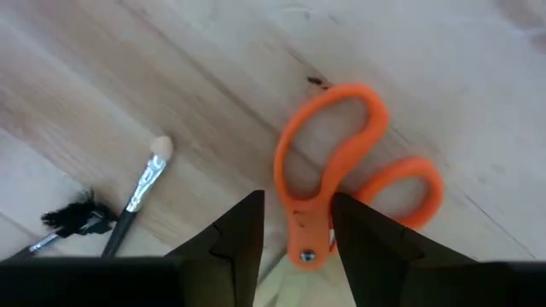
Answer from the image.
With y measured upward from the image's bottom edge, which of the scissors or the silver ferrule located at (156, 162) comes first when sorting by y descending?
the silver ferrule
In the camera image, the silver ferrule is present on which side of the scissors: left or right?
left
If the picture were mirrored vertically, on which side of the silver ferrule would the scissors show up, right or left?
right
